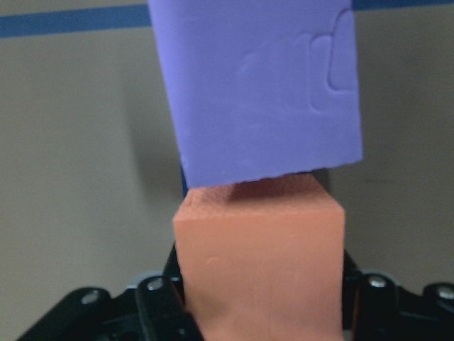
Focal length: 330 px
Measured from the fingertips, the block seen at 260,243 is 5.0cm away.
